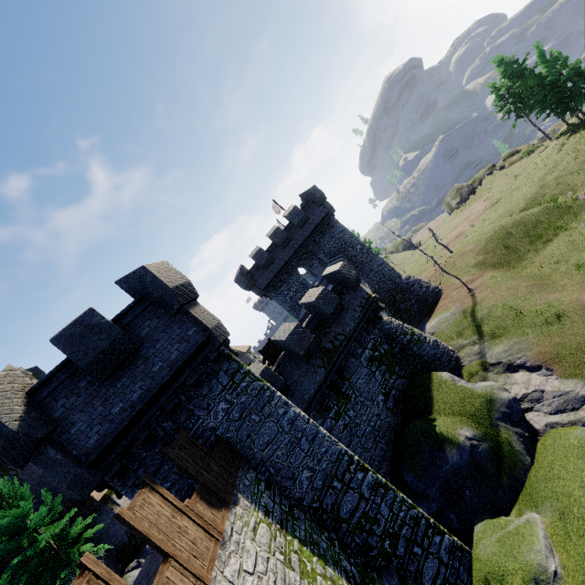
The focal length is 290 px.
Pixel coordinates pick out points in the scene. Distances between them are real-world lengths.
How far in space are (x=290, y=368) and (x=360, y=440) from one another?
18.6 feet

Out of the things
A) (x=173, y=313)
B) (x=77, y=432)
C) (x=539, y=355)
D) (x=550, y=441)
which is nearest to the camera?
(x=77, y=432)

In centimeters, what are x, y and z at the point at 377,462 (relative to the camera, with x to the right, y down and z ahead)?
(473, 939, 1620)

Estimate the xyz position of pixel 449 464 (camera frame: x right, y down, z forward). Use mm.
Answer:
(7227, 7943, 13484)

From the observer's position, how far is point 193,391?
31.8ft

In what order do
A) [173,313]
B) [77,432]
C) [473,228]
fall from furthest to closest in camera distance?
[473,228], [173,313], [77,432]

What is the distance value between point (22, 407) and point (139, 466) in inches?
135

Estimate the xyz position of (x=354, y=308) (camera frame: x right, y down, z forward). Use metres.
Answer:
(3.96, 1.03, 18.75)

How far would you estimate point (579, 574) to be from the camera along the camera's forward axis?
24.7 ft

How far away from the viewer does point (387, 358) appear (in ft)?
61.7

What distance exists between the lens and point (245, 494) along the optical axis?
323 inches

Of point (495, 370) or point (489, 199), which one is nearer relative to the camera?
point (495, 370)

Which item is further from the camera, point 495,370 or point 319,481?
point 495,370

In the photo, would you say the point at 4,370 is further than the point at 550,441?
No

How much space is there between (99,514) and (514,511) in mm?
30797

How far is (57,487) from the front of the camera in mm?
25203

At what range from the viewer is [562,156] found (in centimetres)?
3022

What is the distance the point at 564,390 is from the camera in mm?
12859

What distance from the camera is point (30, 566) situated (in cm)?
1869

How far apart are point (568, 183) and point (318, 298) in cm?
2739

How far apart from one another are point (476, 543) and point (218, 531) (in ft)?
34.6

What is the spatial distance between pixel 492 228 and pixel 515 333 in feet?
49.5

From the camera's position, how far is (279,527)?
8.05m
